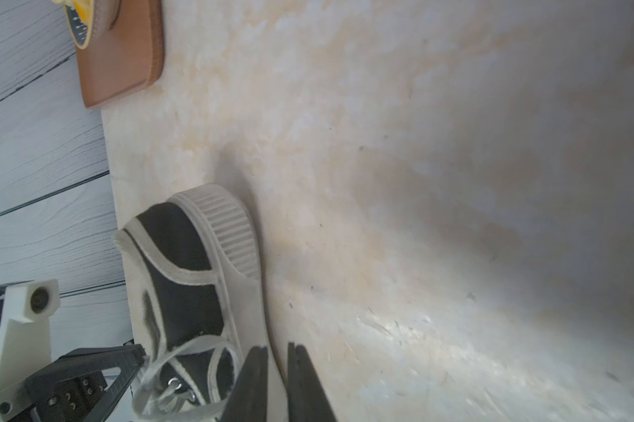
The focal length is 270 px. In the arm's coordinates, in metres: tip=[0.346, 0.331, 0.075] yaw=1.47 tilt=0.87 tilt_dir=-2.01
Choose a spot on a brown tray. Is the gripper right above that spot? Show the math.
Brown tray: pixel (121, 60)
Going straight down, the gripper lands at: (369, 288)
Gap right in the picture ≈ -0.332 m
Gap up in the picture ≈ 0.152 m
Picture right, in the arm's axes = (cos(yaw), sin(yaw)) = (cos(1.47), sin(1.47)) = (0.101, 0.995)
Picture up, in the arm's axes = (-sin(yaw), cos(yaw)) = (-0.995, 0.101)
Move = gap right · picture right + gap up · picture up = -0.332 · (0.101, 0.995) + 0.152 · (-0.995, 0.101) = (-0.185, -0.315) m
Goal = tip + move = (0.346, 0.331) + (-0.185, -0.315) = (0.161, 0.016) m
Length of the move = √((-0.185)² + (-0.315)²) = 0.365 m
Lined up (within 0.02 m)? 0.365 ≥ 0.02, so no
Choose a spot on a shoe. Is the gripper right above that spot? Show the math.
Shoe: pixel (191, 246)
Going straight down, the gripper lands at: (369, 288)
Gap right in the picture ≈ -0.086 m
Gap up in the picture ≈ 0.009 m
Picture right, in the arm's axes = (cos(yaw), sin(yaw)) = (cos(1.47), sin(1.47)) = (0.101, 0.995)
Picture up, in the arm's axes = (-sin(yaw), cos(yaw)) = (-0.995, 0.101)
Move = gap right · picture right + gap up · picture up = -0.086 · (0.101, 0.995) + 0.009 · (-0.995, 0.101) = (-0.018, -0.085) m
Goal = tip + move = (0.346, 0.331) + (-0.018, -0.085) = (0.328, 0.246) m
Length of the move = √((-0.018)² + (-0.085)²) = 0.087 m
Lined up (within 0.02 m)? 0.087 ≥ 0.02, so no
